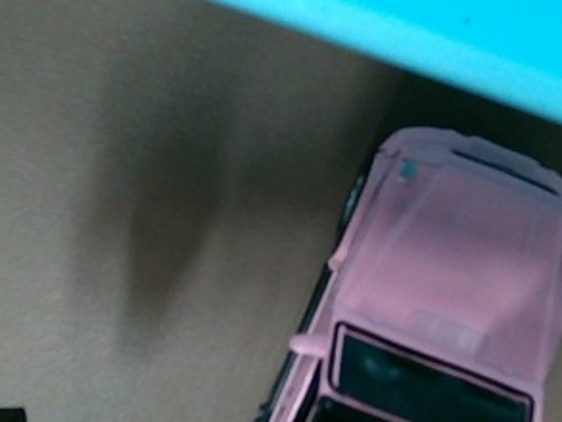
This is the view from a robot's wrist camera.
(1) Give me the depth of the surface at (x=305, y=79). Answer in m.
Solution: Approximately 0.173 m
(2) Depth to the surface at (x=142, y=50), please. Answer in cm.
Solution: Approximately 17.3 cm
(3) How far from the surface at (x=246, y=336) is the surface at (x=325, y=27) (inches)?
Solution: Approximately 3.4 in
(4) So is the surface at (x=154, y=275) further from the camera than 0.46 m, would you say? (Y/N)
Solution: N
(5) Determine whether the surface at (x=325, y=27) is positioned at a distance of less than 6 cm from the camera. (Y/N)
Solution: N
